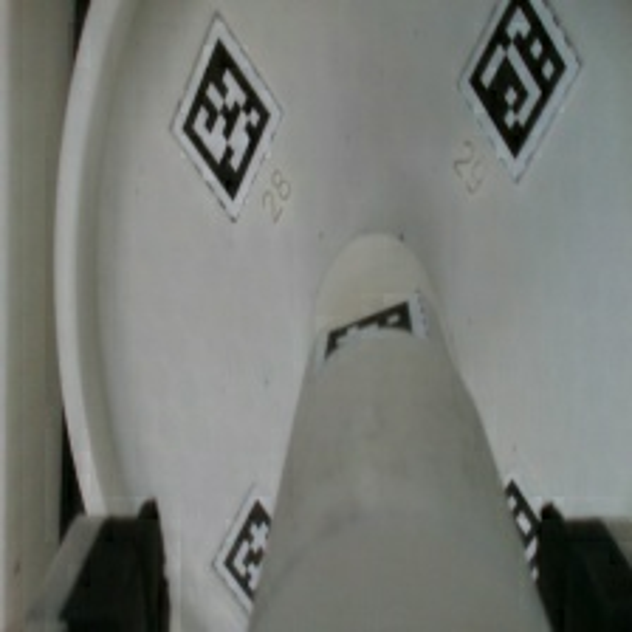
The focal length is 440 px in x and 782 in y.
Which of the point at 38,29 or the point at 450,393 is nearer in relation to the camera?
the point at 450,393

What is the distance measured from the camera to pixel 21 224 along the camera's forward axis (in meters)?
0.131

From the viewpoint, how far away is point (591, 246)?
0.462ft

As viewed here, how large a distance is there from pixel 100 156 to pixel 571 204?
5.85 inches

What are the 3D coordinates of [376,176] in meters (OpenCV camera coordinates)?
(0.018, -0.024, 0.142)

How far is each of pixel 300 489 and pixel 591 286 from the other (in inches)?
4.76

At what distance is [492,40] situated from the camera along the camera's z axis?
0.439 feet

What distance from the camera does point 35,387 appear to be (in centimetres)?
14.5

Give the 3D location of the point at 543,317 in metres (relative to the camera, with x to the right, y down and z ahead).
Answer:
(0.072, 0.001, 0.146)

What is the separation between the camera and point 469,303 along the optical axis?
5.76 inches

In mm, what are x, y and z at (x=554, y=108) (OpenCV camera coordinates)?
(71, -34, 136)

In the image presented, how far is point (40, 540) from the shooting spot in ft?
0.521

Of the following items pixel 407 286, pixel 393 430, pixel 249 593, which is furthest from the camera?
pixel 249 593

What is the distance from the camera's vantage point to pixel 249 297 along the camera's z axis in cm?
15.1

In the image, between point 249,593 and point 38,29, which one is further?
point 249,593

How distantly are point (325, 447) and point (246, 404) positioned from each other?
0.093m

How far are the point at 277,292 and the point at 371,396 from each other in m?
0.083

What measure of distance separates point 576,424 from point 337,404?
0.113 metres

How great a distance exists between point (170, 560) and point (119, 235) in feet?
0.226

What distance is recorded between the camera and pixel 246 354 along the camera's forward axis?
0.154 meters

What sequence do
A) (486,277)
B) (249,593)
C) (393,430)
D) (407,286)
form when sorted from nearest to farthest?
(393,430)
(407,286)
(486,277)
(249,593)

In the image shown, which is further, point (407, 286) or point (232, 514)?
point (232, 514)

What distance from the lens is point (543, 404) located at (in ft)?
0.491
